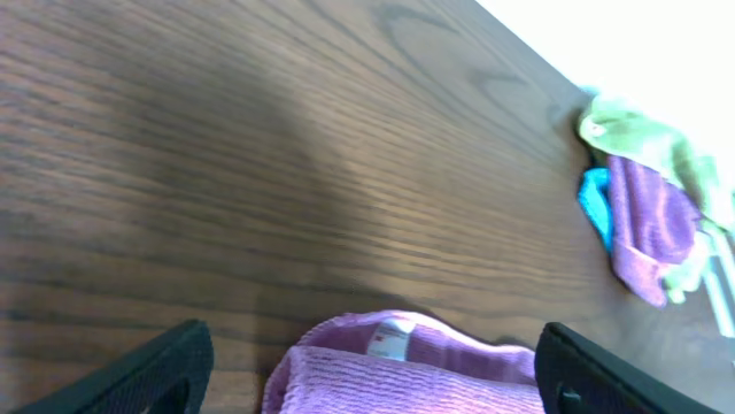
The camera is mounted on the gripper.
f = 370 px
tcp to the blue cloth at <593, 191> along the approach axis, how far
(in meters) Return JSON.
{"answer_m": 0.309}
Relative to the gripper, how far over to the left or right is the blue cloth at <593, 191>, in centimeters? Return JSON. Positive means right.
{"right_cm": 24.7}
